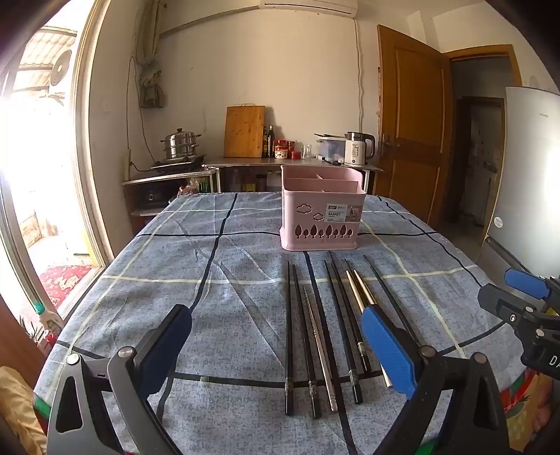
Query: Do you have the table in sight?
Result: yes
